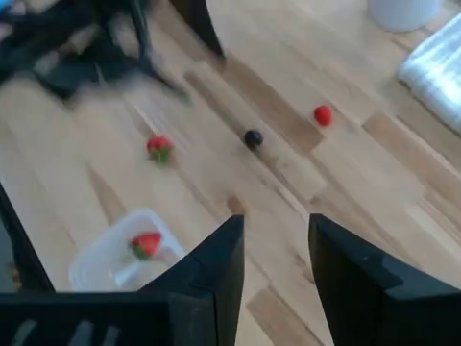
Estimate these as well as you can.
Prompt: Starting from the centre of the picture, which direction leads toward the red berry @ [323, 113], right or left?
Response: right

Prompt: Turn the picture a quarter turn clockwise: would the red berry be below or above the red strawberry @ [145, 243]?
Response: below

